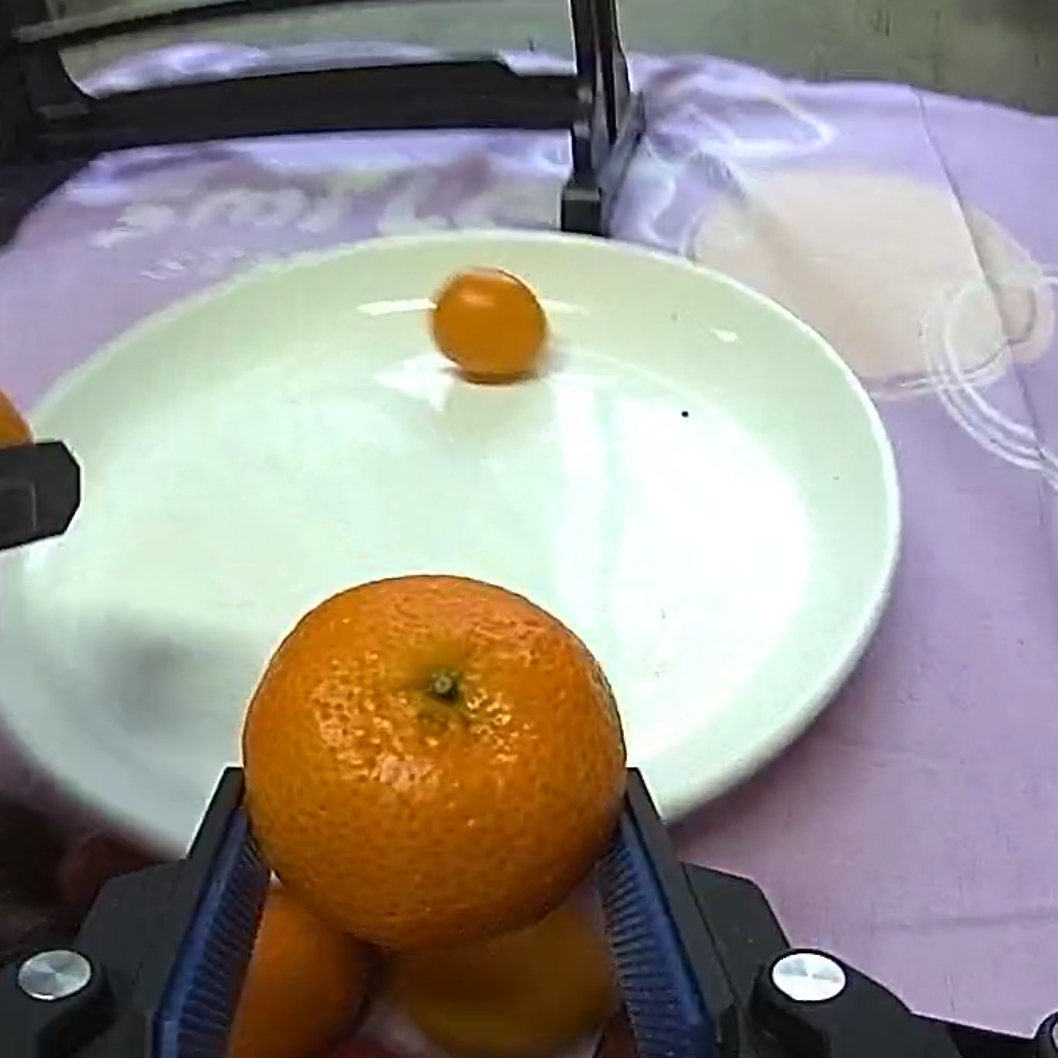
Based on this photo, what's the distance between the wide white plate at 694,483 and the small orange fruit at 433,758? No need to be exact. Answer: 19 centimeters.
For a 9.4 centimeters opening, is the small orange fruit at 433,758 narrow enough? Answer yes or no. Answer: Yes.
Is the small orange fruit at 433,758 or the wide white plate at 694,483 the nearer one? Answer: The small orange fruit.
